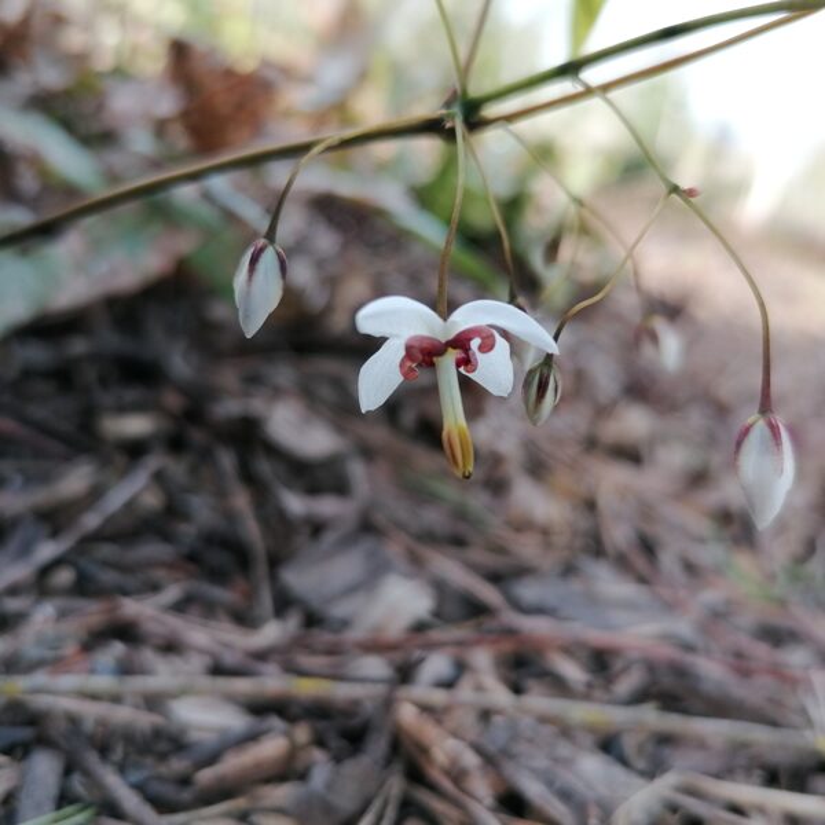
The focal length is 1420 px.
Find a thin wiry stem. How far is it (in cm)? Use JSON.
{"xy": [711, 230], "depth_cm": 8.9}
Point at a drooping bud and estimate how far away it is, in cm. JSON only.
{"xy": [765, 465], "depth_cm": 9.4}
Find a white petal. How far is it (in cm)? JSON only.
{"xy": [501, 321], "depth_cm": 8.8}
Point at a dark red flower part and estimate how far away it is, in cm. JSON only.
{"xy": [439, 348], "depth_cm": 9.1}
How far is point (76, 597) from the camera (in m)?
0.113
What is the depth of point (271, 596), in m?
0.122
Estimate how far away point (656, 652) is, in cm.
12.3
